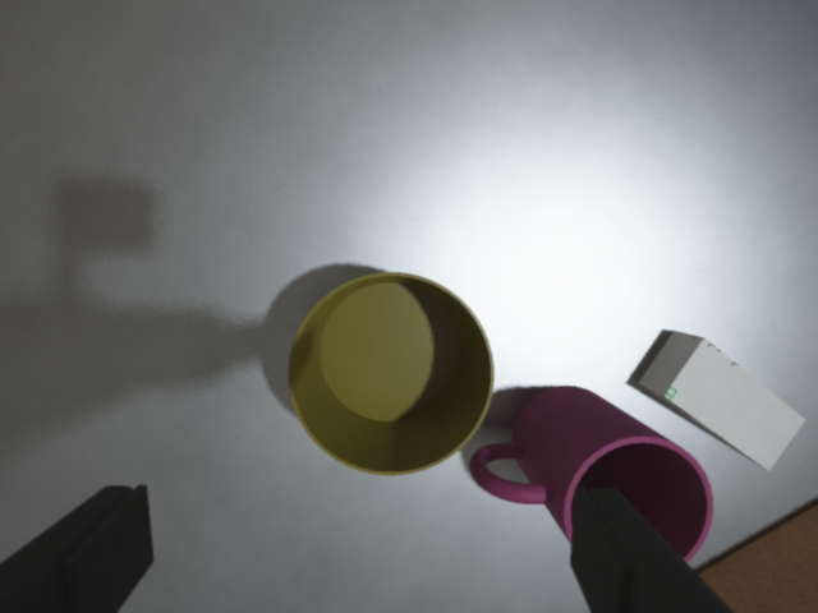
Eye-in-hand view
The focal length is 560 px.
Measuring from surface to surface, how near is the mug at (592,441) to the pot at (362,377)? ~0.7 in
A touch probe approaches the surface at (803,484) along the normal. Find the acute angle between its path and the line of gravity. ~0 degrees
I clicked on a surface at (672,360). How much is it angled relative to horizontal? ~90 degrees
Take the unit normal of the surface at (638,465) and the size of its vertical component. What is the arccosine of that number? ~90 degrees
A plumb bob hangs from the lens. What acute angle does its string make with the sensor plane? ~85 degrees
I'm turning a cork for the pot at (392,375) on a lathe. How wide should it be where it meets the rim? ~4.0 in
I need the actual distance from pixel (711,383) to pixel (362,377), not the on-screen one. ~8.5 in
